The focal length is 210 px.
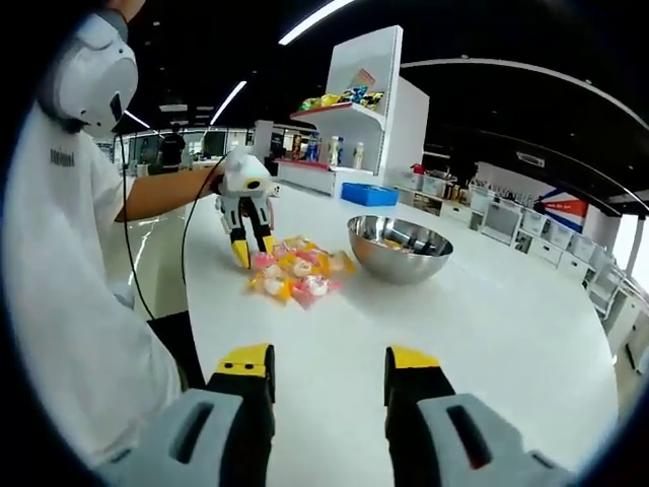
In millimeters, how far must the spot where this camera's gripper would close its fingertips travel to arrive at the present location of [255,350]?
63

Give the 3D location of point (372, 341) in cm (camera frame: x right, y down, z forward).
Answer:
(4.7, 12.1, 24.4)

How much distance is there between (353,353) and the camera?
0.731ft

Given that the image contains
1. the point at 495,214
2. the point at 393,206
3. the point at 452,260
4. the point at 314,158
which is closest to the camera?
the point at 452,260

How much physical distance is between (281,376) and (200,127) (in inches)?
291.73

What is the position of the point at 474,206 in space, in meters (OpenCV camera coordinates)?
(1.546, -0.417, 1.984)

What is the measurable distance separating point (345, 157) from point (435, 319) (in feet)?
4.210

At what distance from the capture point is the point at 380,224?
0.451 metres

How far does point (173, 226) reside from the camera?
250.1 cm

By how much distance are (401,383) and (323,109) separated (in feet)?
4.473

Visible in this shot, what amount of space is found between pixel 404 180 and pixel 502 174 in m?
4.699

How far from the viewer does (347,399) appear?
16.5cm

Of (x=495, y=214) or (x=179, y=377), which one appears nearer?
(x=179, y=377)

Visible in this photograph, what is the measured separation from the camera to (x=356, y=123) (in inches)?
47.74

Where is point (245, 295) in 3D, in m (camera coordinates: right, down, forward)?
(-0.131, 0.076, 0.291)

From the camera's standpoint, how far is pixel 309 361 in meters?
0.204

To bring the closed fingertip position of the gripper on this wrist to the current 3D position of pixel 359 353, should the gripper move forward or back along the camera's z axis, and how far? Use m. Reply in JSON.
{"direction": "forward", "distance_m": 0.095}

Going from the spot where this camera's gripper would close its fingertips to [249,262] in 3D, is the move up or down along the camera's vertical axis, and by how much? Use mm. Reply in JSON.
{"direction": "up", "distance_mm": 25}

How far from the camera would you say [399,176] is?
2.905m

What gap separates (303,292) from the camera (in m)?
0.307

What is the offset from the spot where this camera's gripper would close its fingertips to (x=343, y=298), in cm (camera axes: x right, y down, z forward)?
(0.2, 2.9, 19.5)

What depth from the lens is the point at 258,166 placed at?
1.047ft

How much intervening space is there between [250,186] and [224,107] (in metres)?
6.260

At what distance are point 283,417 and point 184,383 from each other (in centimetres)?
24.2

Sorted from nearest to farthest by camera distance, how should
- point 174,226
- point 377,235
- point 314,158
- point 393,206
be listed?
point 377,235 < point 393,206 < point 314,158 < point 174,226

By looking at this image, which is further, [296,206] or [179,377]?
[296,206]

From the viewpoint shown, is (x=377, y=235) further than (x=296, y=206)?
No
